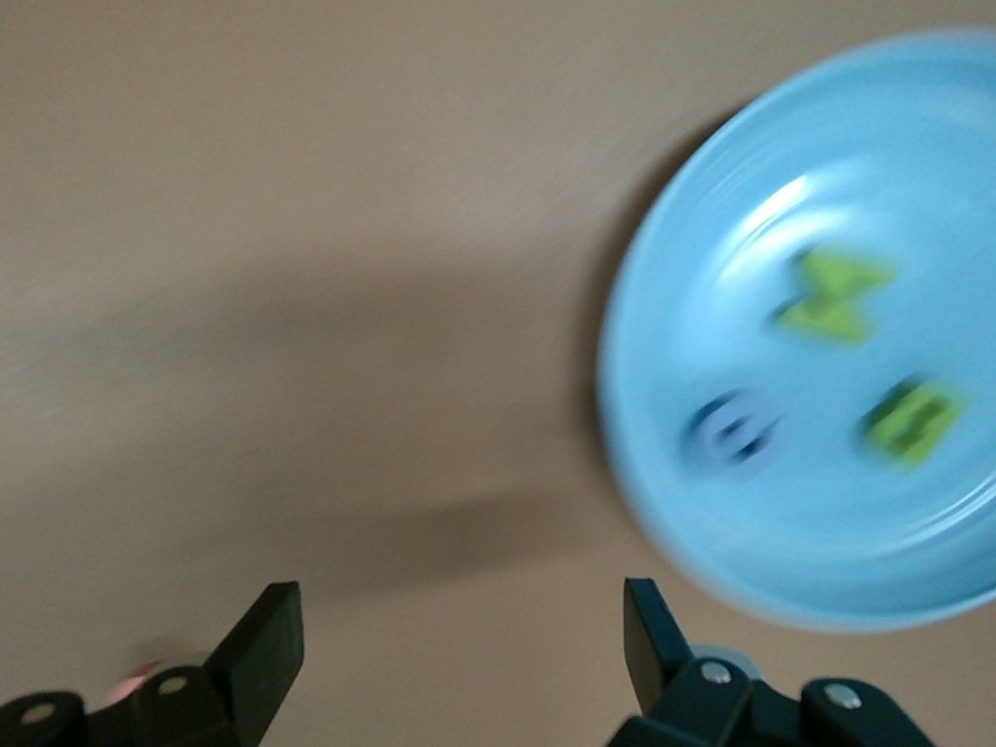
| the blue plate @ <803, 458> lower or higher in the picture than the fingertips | higher |
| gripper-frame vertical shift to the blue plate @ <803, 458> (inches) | up: 0.9 |
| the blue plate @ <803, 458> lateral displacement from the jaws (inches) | right: 4.9 |
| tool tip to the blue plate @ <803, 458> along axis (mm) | 62 |
